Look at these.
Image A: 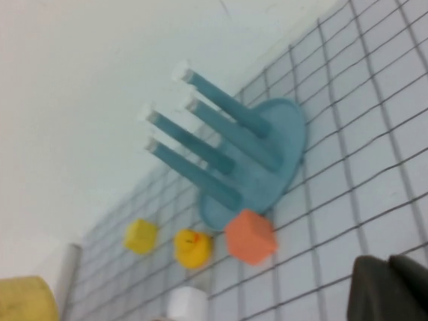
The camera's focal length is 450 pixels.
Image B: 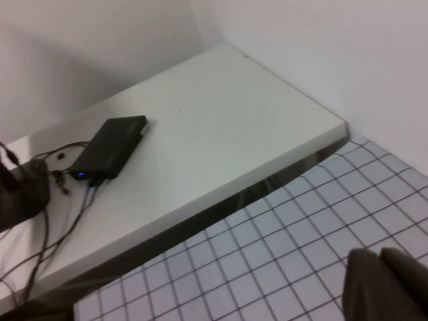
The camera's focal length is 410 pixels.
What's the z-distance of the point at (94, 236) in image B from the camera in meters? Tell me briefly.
I'd say 0.752 meters.

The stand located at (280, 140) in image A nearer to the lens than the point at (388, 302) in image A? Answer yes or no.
No

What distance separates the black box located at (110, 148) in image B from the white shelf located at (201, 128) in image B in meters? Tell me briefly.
Close to 0.212 meters.

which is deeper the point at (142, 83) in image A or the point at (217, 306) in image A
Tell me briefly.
The point at (142, 83) in image A, by depth.

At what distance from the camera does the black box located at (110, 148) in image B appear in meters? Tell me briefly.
Roughly 0.918 meters from the viewpoint.

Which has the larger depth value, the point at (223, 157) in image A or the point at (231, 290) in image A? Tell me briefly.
The point at (223, 157) in image A, I'd say.

